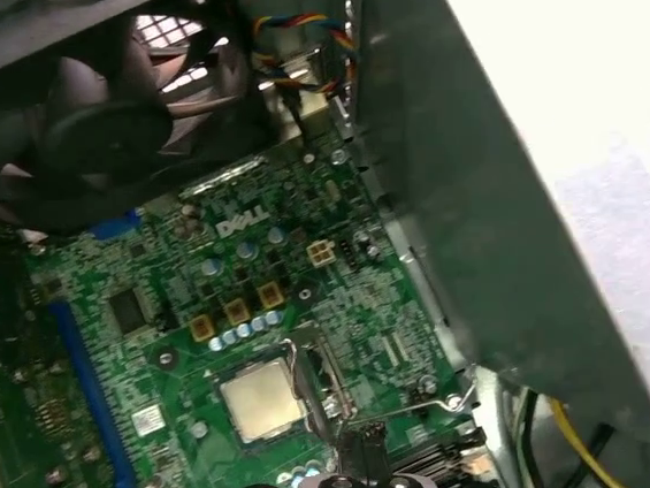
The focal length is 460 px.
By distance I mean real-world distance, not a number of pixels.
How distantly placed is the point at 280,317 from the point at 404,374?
66 millimetres

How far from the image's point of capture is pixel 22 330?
7.49 inches

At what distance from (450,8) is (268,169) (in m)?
0.153

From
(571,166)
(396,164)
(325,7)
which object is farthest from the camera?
(396,164)

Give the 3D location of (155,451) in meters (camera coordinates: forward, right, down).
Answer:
(0.216, -0.082, 0.100)

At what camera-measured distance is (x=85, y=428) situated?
0.199 m

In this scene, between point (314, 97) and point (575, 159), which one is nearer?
point (575, 159)

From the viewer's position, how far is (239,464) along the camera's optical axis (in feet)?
0.702

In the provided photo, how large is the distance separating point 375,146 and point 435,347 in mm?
100

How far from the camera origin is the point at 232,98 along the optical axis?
156 millimetres

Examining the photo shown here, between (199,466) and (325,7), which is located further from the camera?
(199,466)

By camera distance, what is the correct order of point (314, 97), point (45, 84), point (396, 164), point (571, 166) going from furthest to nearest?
point (314, 97), point (396, 164), point (45, 84), point (571, 166)

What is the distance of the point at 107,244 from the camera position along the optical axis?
0.231 meters

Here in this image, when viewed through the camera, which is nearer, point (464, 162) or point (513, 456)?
point (464, 162)

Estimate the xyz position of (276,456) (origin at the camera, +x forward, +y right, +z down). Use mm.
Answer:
(214, -23, 101)

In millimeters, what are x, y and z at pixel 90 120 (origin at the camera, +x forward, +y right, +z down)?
(121, -62, -32)

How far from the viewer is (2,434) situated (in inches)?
6.21

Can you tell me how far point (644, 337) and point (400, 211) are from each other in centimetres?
14.6

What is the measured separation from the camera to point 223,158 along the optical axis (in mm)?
180

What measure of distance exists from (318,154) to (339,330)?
0.089 m

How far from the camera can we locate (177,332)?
224 millimetres

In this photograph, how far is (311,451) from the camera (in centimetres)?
21.3

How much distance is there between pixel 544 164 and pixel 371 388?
15.8cm
